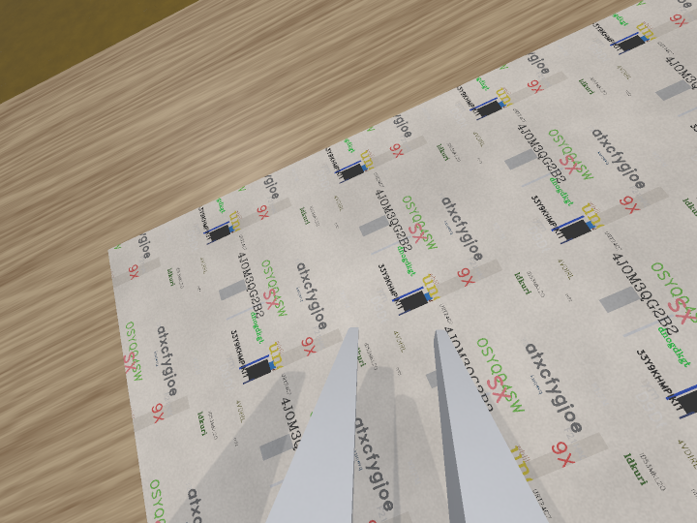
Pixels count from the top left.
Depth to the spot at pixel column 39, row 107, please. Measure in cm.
23.8cm.

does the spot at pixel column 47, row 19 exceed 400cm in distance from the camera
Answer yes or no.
no

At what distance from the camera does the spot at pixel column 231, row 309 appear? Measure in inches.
Close to 6.6in.

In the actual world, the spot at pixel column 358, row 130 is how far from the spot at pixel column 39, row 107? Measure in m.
roughly 0.183m

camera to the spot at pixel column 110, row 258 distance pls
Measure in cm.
Maybe 18.9cm.

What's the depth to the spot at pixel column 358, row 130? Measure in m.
0.185m or so.

